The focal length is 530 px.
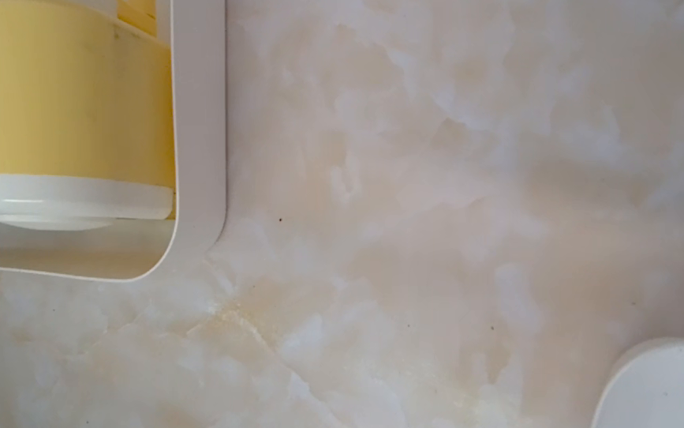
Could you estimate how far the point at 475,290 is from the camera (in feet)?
0.64

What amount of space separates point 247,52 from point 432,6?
0.263 ft

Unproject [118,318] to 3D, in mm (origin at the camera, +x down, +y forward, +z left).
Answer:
(47, 256, 106)

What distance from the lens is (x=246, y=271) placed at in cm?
23.2

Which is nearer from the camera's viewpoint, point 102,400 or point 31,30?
point 31,30

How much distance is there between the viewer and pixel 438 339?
0.20 metres

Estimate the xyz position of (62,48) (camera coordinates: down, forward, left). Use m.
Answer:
(-0.045, 0.167, 0.083)

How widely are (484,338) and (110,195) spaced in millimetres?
137

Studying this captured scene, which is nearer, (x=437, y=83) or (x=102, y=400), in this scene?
(x=437, y=83)

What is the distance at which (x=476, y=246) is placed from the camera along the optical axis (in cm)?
19.6

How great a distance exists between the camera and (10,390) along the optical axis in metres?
0.28

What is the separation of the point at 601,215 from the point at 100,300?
0.739 feet

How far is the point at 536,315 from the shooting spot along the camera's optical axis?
0.19 metres

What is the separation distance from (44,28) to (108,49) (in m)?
0.02

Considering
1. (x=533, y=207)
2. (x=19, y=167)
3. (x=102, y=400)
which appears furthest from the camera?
(x=102, y=400)

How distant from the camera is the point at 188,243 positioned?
0.21 meters

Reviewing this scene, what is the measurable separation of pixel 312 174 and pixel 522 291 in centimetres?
9.4

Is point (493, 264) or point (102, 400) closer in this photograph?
point (493, 264)

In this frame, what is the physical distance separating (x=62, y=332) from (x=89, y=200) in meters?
0.13

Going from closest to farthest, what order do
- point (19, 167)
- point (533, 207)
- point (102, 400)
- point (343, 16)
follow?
point (19, 167), point (533, 207), point (343, 16), point (102, 400)

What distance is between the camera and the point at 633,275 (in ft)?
0.58

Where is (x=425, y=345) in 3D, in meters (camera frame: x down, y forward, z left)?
(0.048, 0.201, -0.033)

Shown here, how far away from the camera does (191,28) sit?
0.21 m
